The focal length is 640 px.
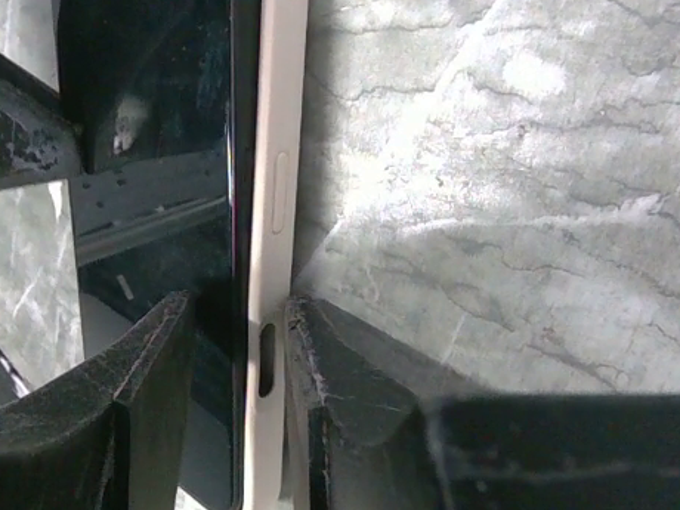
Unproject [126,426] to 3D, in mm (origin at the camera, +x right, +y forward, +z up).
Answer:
(-26, 77, -21)

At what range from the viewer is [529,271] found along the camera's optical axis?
11.5 centimetres

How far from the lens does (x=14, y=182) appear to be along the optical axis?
0.512 ft

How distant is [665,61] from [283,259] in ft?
0.264

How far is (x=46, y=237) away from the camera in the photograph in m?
0.237

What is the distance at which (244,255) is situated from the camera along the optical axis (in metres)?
0.137

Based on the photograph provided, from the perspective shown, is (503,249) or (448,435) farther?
(503,249)

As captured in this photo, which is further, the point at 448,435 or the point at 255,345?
the point at 255,345

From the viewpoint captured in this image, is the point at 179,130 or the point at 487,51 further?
the point at 179,130

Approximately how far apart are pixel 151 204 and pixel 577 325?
0.096m

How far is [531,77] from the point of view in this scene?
0.106m

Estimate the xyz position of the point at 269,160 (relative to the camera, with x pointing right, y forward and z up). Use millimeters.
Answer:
(-15, 130, 19)

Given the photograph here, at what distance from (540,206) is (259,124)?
0.055 meters

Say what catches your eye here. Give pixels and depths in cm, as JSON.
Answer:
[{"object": "glossy black phone", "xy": [144, 52], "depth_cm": 13.7}, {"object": "thin beige translucent case", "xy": [281, 96], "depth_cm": 12.8}]

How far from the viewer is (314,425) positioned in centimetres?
7.7

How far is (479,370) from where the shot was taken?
127mm

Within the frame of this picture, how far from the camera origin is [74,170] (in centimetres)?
16.1

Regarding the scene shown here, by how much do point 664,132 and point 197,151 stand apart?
8.6cm
